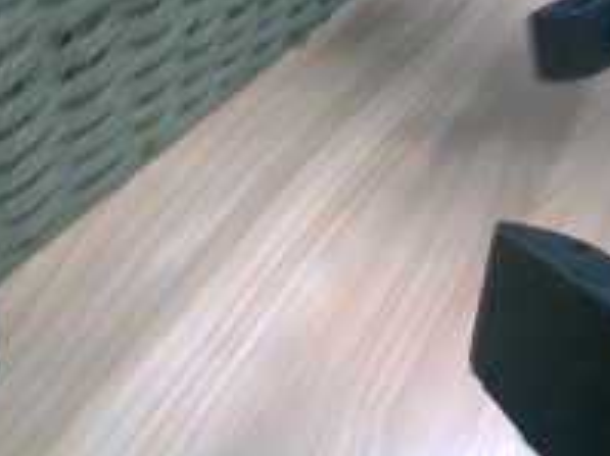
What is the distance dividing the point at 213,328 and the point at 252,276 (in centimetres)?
2.3

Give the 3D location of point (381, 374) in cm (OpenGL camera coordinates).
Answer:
(2.1, -4.2, -19.8)

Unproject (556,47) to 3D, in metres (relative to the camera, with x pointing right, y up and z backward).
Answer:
(0.063, 0.047, -0.188)

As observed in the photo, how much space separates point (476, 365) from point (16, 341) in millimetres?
126

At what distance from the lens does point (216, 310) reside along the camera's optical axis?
0.20m

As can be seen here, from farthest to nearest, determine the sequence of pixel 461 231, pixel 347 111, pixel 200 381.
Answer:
1. pixel 347 111
2. pixel 461 231
3. pixel 200 381

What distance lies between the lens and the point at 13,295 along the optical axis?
183 millimetres

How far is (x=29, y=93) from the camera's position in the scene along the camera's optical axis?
0.509 ft

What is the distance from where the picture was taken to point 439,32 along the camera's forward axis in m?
0.32

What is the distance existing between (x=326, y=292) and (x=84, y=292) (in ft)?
0.24

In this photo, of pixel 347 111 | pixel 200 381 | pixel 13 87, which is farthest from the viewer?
pixel 347 111

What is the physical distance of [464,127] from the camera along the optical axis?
0.921 feet

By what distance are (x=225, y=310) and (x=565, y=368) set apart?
12.3cm

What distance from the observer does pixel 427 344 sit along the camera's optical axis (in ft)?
0.69

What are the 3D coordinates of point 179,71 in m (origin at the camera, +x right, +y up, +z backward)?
(-0.042, 0.052, -0.217)

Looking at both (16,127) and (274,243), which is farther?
(274,243)

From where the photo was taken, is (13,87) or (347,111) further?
(347,111)

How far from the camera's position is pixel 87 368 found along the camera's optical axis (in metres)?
0.17

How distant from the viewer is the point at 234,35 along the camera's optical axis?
237mm

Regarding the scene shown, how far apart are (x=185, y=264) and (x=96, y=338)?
0.04 meters

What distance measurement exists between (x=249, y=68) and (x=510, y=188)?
0.350 feet

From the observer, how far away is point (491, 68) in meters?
0.31

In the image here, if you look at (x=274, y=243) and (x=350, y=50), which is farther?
(x=350, y=50)
